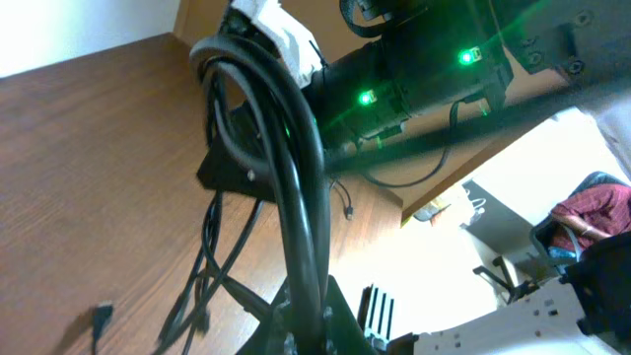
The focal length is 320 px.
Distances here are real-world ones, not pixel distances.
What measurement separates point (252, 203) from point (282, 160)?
57.2cm

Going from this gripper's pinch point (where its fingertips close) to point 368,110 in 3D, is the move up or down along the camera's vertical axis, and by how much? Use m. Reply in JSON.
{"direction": "up", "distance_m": 0.075}

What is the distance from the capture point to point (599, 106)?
16.3cm

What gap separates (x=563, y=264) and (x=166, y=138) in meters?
2.450

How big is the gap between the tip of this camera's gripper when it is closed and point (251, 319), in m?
0.444

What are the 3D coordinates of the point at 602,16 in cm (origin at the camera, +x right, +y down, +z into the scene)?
(12.0, -6.8, 13.3)

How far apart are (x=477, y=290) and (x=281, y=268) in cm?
218.4

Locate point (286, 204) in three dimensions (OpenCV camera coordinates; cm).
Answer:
(-0.7, 0.6, 7.3)

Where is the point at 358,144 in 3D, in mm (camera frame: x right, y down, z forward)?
(28, -22, 214)

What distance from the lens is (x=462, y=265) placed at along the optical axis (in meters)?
2.370

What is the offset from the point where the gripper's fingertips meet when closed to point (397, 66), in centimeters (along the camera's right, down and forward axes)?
(4.7, -9.7, 8.6)

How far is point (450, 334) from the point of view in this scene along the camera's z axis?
368 mm

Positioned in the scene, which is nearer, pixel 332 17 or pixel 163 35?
pixel 332 17

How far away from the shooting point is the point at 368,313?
591 mm

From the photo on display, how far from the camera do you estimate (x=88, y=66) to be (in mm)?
638

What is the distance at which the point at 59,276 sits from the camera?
0.398 m

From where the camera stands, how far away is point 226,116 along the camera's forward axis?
0.191m

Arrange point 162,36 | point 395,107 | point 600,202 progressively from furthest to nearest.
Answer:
point 600,202
point 162,36
point 395,107

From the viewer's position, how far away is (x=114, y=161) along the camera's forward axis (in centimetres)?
53.7

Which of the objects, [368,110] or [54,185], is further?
[54,185]

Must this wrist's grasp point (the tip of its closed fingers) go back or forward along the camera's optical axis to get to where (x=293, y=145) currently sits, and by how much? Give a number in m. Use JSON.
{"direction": "back", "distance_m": 0.018}

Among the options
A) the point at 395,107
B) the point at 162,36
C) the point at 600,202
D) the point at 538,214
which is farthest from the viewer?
the point at 538,214

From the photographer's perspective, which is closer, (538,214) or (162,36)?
(162,36)

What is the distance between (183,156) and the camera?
62.0 cm

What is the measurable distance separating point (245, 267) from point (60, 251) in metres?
0.255

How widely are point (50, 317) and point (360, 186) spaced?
2.193 feet

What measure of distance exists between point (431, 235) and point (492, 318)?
86.19 inches
